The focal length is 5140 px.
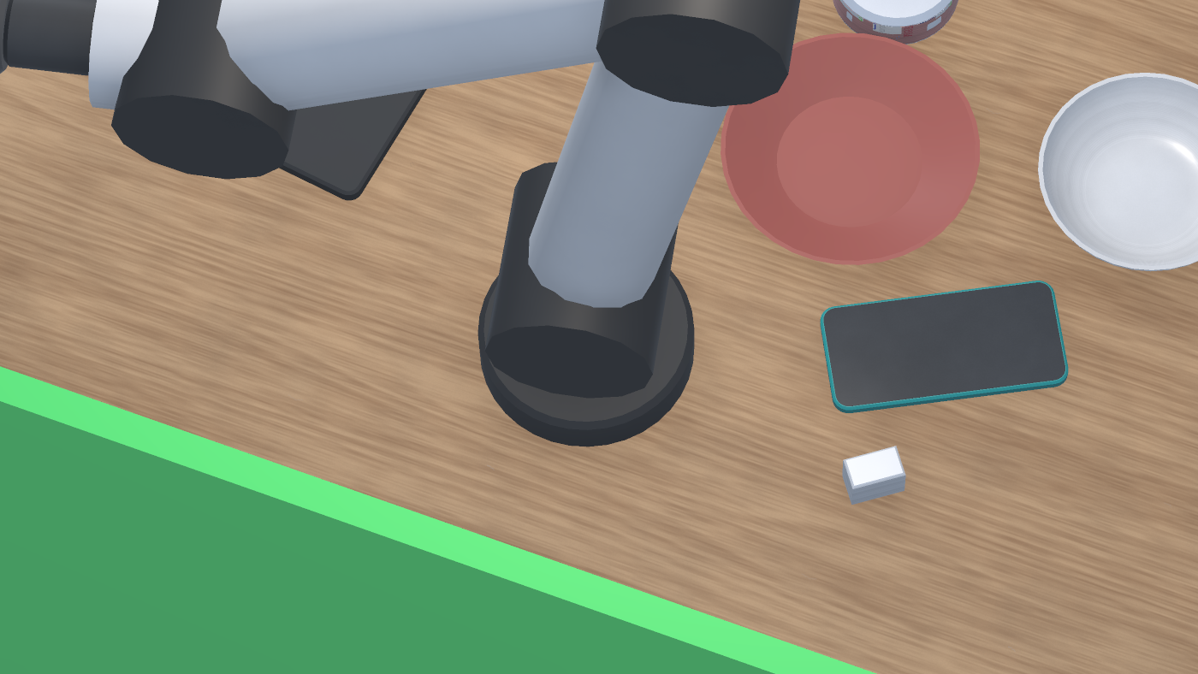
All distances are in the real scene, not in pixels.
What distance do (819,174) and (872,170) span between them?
1.37 inches

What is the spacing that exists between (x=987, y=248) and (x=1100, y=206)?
79mm

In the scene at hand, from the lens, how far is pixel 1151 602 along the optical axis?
323.1 cm

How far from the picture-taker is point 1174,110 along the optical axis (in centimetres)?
335.5

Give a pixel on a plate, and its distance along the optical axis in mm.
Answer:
[853, 151], 3361 mm

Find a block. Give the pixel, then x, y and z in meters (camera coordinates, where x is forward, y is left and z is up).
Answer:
(874, 475), at (3.239, -0.173, -0.087)

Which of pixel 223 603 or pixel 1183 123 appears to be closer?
pixel 223 603

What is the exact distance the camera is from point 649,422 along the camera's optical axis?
327.6cm

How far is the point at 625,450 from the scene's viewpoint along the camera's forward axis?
3281mm

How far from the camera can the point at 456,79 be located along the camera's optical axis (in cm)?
291.0

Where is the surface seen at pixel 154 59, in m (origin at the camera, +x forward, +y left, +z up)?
(2.973, 0.257, 0.160)

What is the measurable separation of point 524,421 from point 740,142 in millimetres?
241

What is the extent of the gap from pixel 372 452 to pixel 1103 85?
53.2 cm

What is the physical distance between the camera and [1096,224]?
10.939ft

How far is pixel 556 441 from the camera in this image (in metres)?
3.28

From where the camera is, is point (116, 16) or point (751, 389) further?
point (751, 389)

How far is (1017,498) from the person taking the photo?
128.42 inches

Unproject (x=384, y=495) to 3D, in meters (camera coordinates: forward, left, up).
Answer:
(3.271, 0.136, -0.101)
